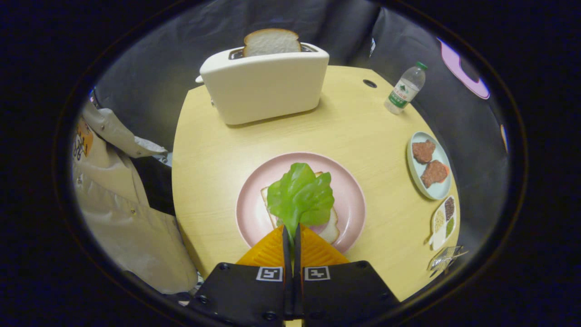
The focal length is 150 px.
What depth does the camera see point (x=311, y=79) at?
About 21.0cm.

Distance of point (x=315, y=138) from the lens?
About 30.4cm.

Nearer to camera: the plate at (x=349, y=190), or the toaster at (x=265, y=86)?
The toaster.

Along the viewing direction, how far away is point (x=222, y=146)?
About 28.2cm.

How far does point (x=416, y=196) lie from the point of view of this shot?
About 26.2cm.

Depth to point (x=348, y=180), please.
About 24.2cm.

Find the distance between point (x=402, y=195) and the camera.
About 26.6cm.

